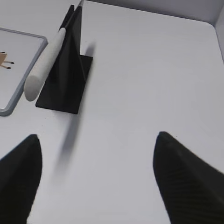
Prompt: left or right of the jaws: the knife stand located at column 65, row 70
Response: left

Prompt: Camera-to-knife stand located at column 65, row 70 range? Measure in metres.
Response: 0.384 meters

